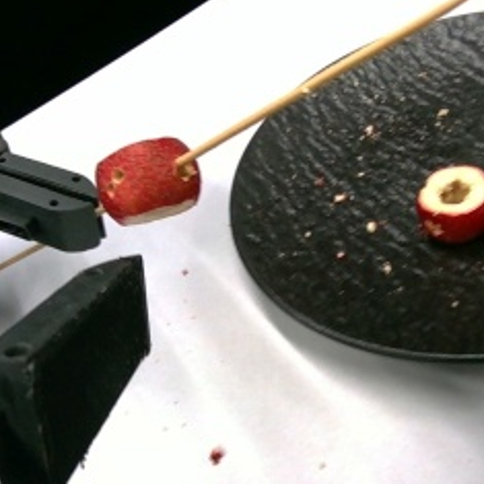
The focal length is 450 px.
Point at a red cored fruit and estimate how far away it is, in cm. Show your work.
Pixel: (454, 196)
Edges: (455, 167), (455, 242)
Size in pixels = 242 - 167 = 75 px
True size ~ 3.0 cm
Distance = focal length * true size / size in pixels = 450 * 3.0 / 75 = 18.0 cm
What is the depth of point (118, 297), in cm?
7.9
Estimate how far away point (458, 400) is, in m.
0.15
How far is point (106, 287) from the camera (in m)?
0.08
